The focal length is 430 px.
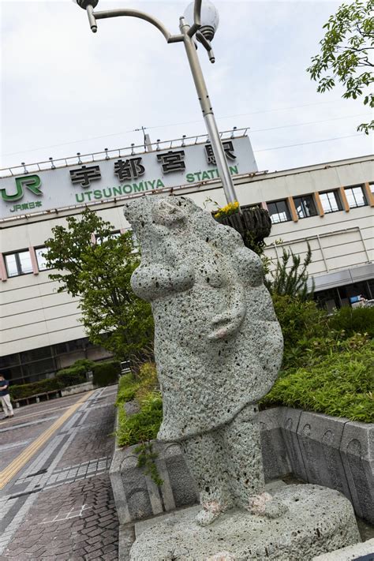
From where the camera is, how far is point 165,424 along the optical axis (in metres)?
2.67

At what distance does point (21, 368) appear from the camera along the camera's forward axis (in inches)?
889

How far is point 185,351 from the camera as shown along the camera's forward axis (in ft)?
8.44

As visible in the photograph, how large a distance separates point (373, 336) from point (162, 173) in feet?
59.7

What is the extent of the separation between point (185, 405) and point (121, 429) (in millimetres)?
2037

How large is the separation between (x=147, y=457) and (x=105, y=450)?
10.9 feet

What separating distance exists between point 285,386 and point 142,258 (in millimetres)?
2248

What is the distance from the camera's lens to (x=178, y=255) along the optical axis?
8.70 ft

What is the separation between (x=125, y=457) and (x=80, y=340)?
20.1 m

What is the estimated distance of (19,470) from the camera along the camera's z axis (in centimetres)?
659

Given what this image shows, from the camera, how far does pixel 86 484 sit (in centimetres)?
513

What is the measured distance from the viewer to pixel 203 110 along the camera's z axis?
24.0ft

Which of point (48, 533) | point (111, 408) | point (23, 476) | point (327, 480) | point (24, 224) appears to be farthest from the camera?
point (24, 224)

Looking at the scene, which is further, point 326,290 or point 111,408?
point 326,290

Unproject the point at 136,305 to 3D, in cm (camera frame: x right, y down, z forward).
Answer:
(-113, 56, 959)

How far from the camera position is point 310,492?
8.86 ft

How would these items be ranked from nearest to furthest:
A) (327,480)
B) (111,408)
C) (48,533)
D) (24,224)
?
(327,480) < (48,533) < (111,408) < (24,224)

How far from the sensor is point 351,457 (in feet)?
9.11

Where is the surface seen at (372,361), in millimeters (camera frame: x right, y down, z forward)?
(1715, 750, 3982)

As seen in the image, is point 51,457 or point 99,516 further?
point 51,457

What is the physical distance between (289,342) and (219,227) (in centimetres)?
362

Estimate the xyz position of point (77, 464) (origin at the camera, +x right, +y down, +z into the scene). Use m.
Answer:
(-1.55, 2.61, 6.12)

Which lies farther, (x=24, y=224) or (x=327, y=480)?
(x=24, y=224)
